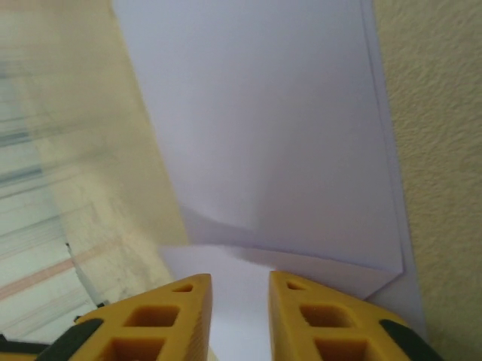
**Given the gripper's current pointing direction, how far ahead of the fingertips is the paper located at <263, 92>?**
Still 0.6 in.

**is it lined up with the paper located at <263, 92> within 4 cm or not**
No

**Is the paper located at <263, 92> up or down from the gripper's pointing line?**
It's up.

